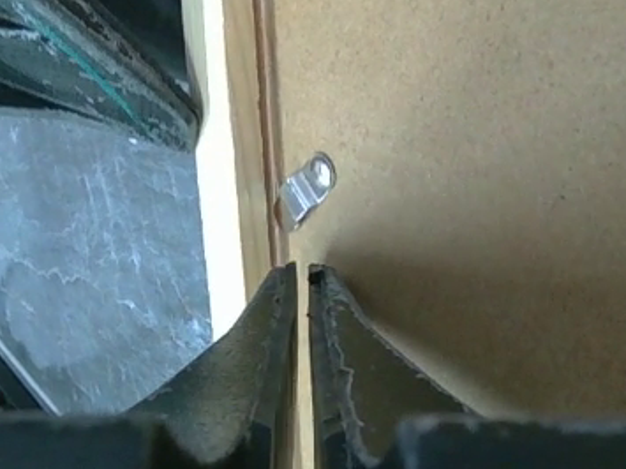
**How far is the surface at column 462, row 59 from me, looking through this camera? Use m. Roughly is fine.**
roughly 0.11 metres

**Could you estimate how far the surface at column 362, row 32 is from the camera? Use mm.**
roughly 127 millimetres

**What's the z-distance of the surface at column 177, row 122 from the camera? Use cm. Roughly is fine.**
roughly 15 centimetres

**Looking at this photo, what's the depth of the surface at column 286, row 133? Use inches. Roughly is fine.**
roughly 6 inches

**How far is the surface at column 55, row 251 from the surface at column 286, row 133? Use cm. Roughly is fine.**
roughly 19 centimetres

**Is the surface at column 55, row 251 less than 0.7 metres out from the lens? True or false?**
true

